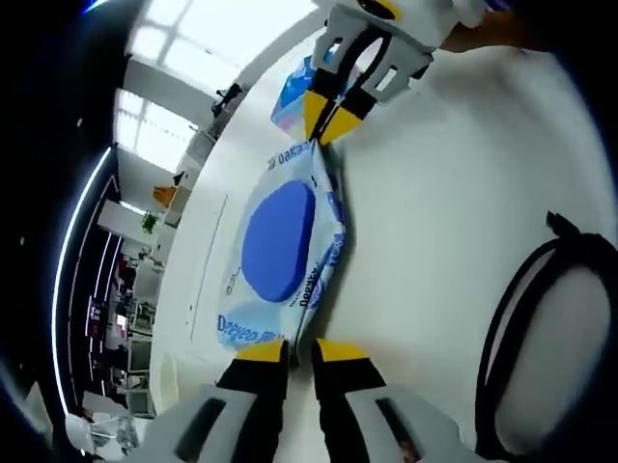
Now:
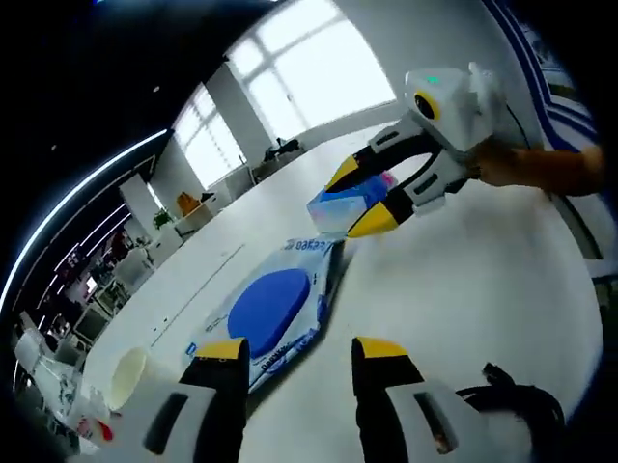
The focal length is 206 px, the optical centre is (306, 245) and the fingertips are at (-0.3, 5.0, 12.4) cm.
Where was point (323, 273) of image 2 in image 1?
[320, 170]
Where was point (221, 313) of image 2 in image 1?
[234, 269]
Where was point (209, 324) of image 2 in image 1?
[227, 286]
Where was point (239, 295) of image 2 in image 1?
[243, 239]
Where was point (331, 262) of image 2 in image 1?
[324, 156]
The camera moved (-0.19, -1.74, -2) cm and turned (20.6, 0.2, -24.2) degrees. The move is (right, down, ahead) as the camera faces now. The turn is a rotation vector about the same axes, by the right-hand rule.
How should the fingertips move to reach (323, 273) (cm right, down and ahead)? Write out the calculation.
Same point in image 1: (320, 170)
Lens distortion: too large to triangulate
Depth ≈ 21.4 cm
Right of the camera = (x - centre x) × depth / focal length = (323 - 306) × 21.4 / 206 = 1.8 cm
Down from the camera = (y - centre y) × depth / focal length = (273 - 245) × 21.4 / 206 = 2.9 cm
From the fingertips = (right, down, depth) - fingertips = (1.8, 2.9, 21.4) - (-0.3, 5.0, 12.4) = (2.1, -2.1, 9.0) cm
Between the fingers? no
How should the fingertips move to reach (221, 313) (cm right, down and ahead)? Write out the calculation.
Same point in image 1: (234, 269)
Lens distortion: too large to triangulate
Depth ≈ 24.2 cm
Right of the camera ≈ -11.0 cm
Down from the camera ≈ 9.0 cm
From the fingertips = (right, down, depth) - fingertips = (-11.0, 9.0, 24.2) - (-0.3, 5.0, 12.4) = (-10.7, 4.0, 11.8) cm
Between the fingers? no
